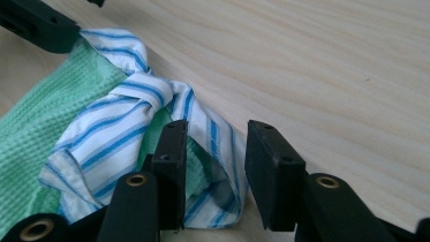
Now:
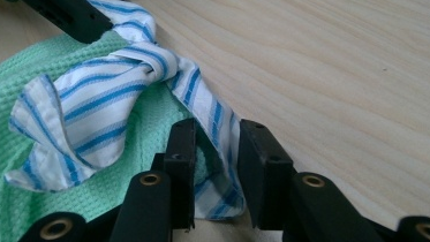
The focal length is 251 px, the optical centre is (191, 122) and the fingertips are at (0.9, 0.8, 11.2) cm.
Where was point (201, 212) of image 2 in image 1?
[202, 223]
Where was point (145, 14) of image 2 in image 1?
[136, 40]
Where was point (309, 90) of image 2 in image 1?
[297, 104]
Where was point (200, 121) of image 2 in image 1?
[197, 142]
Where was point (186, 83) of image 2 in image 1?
[181, 107]
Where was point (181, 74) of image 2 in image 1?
[177, 96]
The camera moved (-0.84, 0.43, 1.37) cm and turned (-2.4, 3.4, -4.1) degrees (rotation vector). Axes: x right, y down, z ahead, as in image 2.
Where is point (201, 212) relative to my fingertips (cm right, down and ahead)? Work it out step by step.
In image 1: (202, 223)
Lens distortion: small
With the camera's turn undone = (202, 223) rotated by (2.4, -3.4, 4.1) degrees = (180, 211)
Shift in x = 180 - 201 = -21 px
Pixels from centre = 180 - 191 = -11 px
Depth = (focal length × move right - pixels from centre × move ahead) / shift = (251 × (-0.84) - (-11) × 1.37) / (-21) = (-210.84 - (-15.07)) / (-21) = -195.77 / (-21) = 9.3 cm
Right of the camera = (x - centre x) × depth / focal length = (201 - 191) × 9.3 / 251 = 0.4 cm
Down from the camera = (y - centre y) × depth / focal length = (212 - 122) × 9.3 / 251 = 3.3 cm
Offset = (right, down, depth) - fingertips = (0.4, 3.3, 9.3) - (0.9, 0.8, 11.2) = (-0.5, 2.5, -1.9) cm
Would the fingertips close on that exact spot? no
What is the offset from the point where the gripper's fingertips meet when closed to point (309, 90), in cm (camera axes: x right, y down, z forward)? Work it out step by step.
In image 1: (297, 104)
Lens distortion: small
With the camera's turn undone = (297, 104) rotated by (2.4, -3.4, 4.1) degrees = (282, 101)
Shift in x = 282 - 309 = -27 px
Pixels from centre = 282 - 191 = 91 px
Depth = (focal length × move right - pixels from centre × move ahead) / shift = (251 × (-0.84) - 91 × 1.37) / (-27) = (-210.84 - 124.67) / (-27) = -335.51 / (-27) = 12.4 cm
Right of the camera = (x - centre x) × depth / focal length = (309 - 191) × 12.4 / 251 = 5.8 cm
Down from the camera = (y - centre y) × depth / focal length = (90 - 122) × 12.4 / 251 = -1.6 cm
Offset = (right, down, depth) - fingertips = (5.8, -1.6, 12.4) - (0.9, 0.8, 11.2) = (4.9, -2.4, 1.2) cm
Would the fingertips close on that exact spot? no
